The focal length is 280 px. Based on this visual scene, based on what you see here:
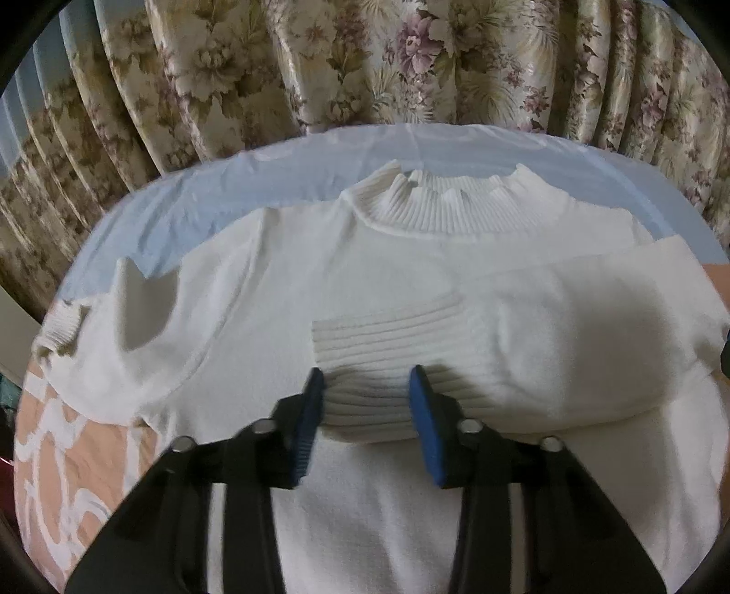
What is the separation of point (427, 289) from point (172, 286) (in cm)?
19.2

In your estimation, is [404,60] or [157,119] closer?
[404,60]

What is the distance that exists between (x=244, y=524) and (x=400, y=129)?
1.209 feet

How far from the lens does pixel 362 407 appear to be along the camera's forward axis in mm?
118

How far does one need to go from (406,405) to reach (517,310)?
3.13 inches

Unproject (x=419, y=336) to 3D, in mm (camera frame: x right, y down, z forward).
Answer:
(27, 18, 136)

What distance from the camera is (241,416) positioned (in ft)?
0.399

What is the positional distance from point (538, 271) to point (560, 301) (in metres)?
0.025

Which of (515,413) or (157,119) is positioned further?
(157,119)

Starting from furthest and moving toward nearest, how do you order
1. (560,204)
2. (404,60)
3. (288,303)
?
1. (404,60)
2. (560,204)
3. (288,303)

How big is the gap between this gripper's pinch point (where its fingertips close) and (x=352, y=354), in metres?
0.011

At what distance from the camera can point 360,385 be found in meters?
0.123

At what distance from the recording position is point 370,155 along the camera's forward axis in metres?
0.264

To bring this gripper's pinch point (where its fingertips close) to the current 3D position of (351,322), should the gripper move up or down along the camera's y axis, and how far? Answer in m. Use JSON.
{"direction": "up", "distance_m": 0.023}

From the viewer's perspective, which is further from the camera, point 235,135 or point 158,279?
point 235,135

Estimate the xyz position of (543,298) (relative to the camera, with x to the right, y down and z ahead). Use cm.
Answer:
(10.3, -0.1, 14.0)

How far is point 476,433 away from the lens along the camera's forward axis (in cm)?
6.9

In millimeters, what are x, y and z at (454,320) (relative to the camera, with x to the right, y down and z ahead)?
(46, 10, 140)

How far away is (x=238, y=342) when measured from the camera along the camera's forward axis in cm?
14.7

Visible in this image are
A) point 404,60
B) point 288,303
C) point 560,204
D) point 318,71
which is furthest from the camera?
point 318,71

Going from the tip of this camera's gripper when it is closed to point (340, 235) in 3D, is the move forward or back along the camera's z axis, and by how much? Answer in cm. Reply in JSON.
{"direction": "forward", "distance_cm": 5.7}

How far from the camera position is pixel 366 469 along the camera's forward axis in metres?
0.104

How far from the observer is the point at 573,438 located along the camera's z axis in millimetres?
96

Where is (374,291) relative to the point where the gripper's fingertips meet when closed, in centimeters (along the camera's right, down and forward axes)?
(0.5, -3.9, 2.7)

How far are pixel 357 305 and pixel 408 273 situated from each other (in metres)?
0.036

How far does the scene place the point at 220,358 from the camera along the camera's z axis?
142mm

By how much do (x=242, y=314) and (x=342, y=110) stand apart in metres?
0.505
